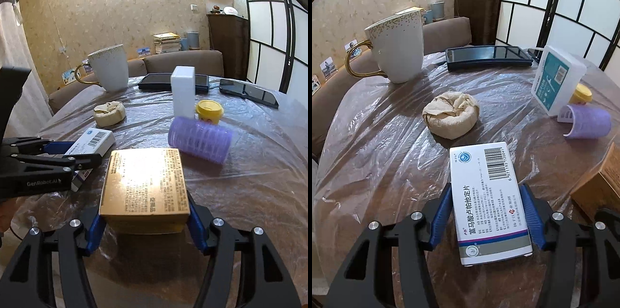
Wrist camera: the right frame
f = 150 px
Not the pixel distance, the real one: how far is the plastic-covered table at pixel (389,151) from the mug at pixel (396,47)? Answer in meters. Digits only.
0.141
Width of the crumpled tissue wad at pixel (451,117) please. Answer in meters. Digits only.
0.054
